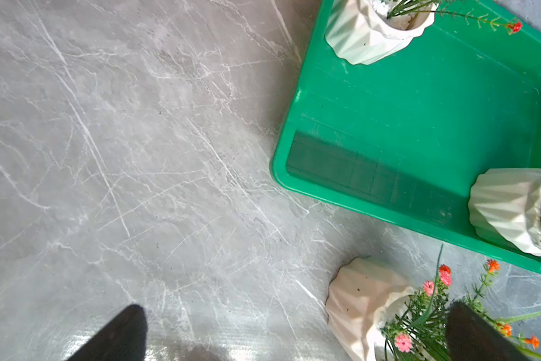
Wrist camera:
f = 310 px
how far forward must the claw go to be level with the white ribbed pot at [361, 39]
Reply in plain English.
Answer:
24 cm in the pointing direction.
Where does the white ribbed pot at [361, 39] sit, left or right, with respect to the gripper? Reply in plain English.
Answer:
I'd say right.
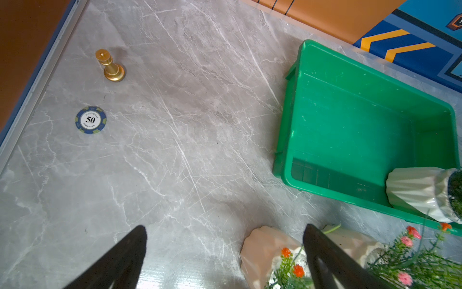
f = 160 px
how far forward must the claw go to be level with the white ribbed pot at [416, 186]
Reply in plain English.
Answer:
17 cm in the pointing direction.
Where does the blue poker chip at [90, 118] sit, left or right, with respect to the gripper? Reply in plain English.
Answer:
I'd say left.
